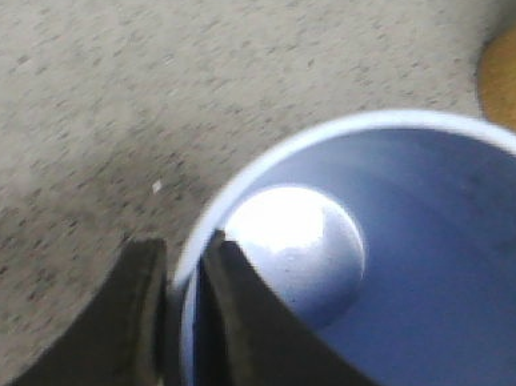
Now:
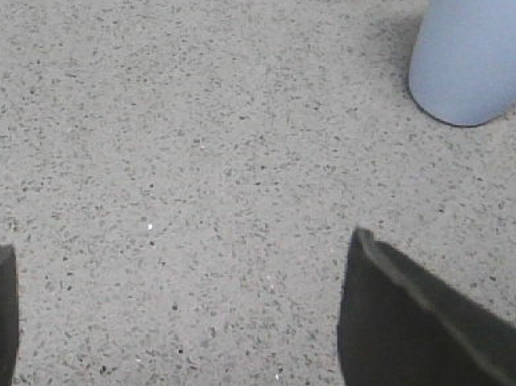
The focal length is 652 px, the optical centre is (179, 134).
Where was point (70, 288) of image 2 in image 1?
out of view
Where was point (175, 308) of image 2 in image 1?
out of view
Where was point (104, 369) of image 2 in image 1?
out of view
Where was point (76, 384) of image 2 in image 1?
out of view
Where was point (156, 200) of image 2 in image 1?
out of view
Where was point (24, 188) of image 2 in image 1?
out of view
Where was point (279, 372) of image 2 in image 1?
out of view
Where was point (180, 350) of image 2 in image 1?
out of view
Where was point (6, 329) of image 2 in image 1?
on the gripper
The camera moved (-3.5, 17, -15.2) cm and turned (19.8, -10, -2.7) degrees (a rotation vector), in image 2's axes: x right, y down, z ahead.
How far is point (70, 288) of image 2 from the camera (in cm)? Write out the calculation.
In image 1: out of view, so can't triangulate
Depth by eye ≈ 29.4 cm
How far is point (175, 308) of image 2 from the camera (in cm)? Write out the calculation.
In image 1: out of view, so can't triangulate
Depth by eye ≈ 29.3 cm
